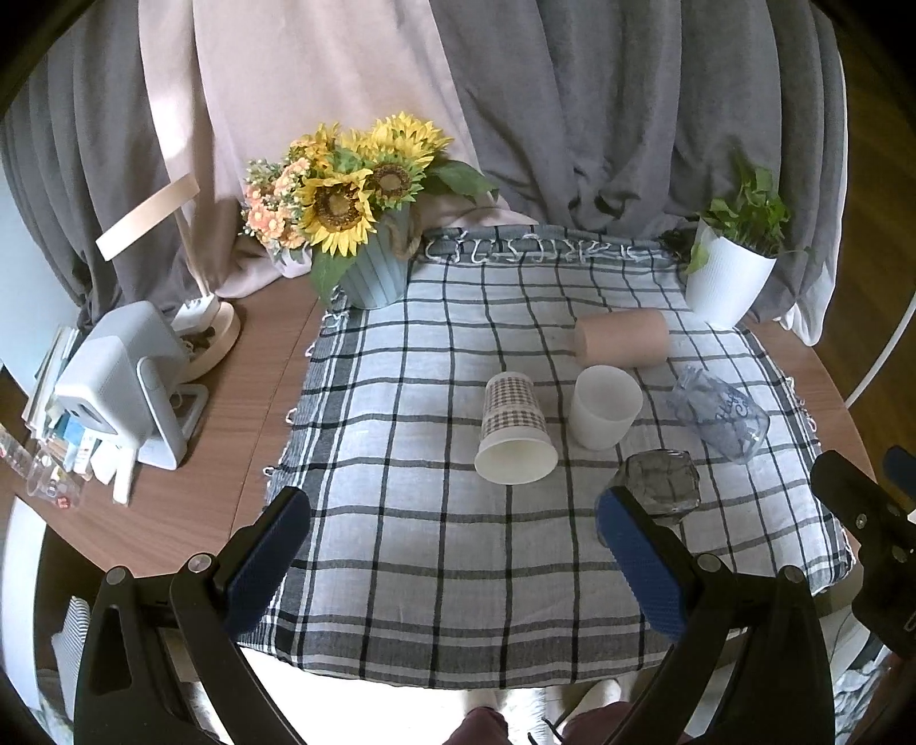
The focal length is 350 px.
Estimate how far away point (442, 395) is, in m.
0.40
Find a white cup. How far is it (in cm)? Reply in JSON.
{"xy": [604, 406], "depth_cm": 29.8}
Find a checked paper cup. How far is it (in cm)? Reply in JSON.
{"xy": [514, 427], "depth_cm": 28.7}
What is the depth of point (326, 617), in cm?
24.7
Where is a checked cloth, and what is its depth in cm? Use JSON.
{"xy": [435, 551], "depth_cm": 28.7}
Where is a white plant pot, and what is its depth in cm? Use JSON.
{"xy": [725, 284], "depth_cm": 38.6}
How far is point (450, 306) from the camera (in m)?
0.50
